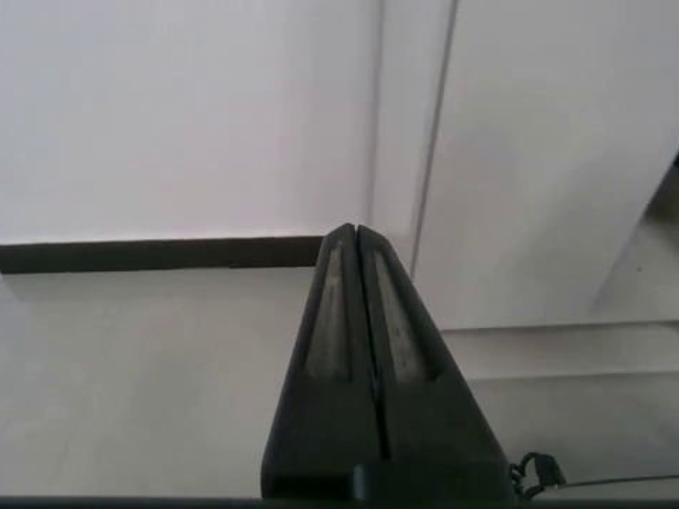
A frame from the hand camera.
Query: For this image, determine the depth of the shared closed door located at x=546, y=142.
Result: 14.3in
Query: How far off is the spot at pixel x=136, y=82 from whoever took this picture?
Result: 20.3in
Query: Is the spot at pixel x=84, y=480 in excess of 9.2in from the lens?
Result: yep
